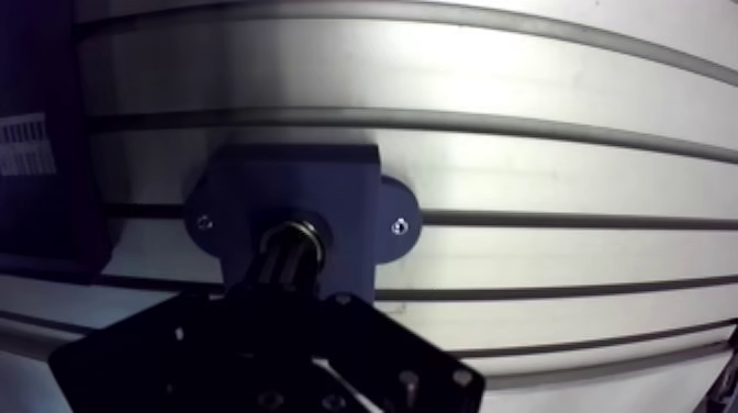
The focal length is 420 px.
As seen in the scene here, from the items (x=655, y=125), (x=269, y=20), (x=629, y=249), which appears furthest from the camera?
(x=629, y=249)

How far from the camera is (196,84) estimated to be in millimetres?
177

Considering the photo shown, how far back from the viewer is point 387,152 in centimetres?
19.5

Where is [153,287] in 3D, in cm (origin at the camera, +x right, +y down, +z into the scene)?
(-13.1, 4.3, 23.6)

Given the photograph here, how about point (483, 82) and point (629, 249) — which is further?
point (629, 249)

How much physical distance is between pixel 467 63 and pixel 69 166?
20.3 cm

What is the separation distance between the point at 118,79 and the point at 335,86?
4.29 inches

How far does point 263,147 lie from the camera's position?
0.185 m

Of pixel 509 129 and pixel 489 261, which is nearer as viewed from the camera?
pixel 509 129

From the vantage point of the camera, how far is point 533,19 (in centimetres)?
16.9

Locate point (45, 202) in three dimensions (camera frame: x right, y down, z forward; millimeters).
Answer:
(-186, -9, 194)

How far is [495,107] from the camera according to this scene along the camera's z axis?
18.4 cm

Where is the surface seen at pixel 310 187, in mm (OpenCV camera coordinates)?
(-23, -13, 176)

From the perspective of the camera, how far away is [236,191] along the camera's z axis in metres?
0.176

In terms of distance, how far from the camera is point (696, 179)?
20.1cm

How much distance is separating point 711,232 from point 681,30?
0.476ft

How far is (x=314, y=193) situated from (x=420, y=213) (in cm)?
5.3

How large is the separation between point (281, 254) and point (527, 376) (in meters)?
0.210

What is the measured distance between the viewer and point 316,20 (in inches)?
6.53

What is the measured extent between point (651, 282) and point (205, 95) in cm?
29.9

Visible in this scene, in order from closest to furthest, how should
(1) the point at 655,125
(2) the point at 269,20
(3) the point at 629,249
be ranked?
1. (2) the point at 269,20
2. (1) the point at 655,125
3. (3) the point at 629,249

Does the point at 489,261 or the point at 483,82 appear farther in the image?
the point at 489,261

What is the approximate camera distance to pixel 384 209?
0.654ft
